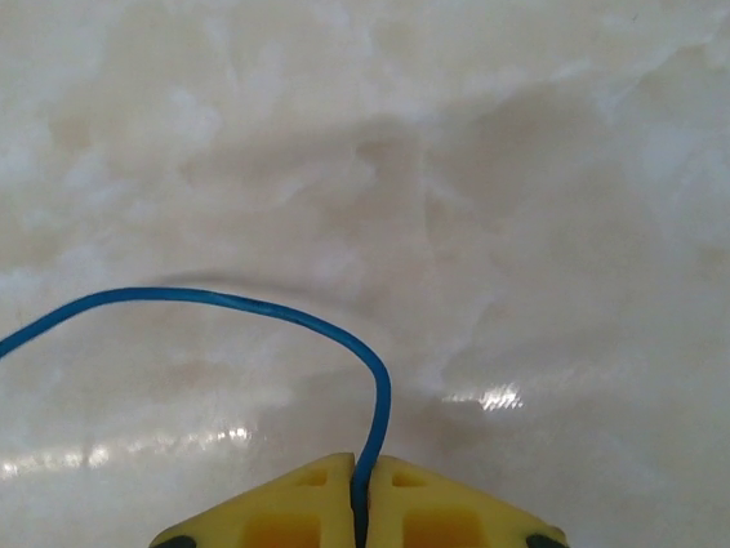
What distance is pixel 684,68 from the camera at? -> 0.125 m.
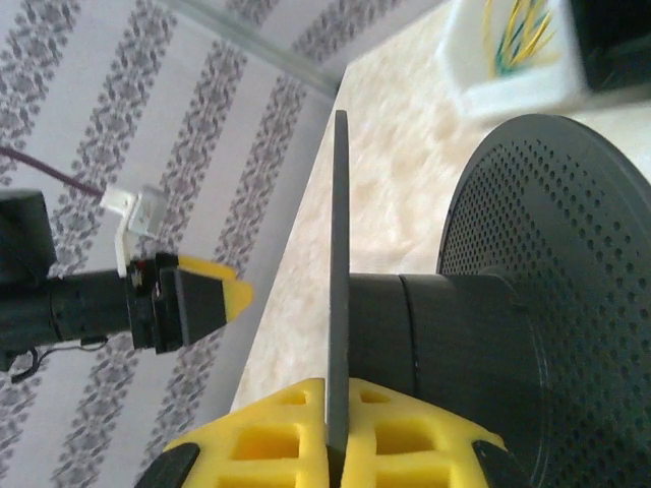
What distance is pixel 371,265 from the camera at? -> 0.478 m.
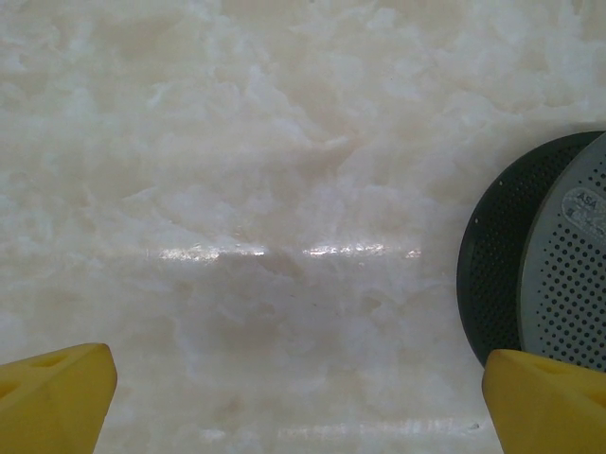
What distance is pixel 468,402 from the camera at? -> 0.248 m.
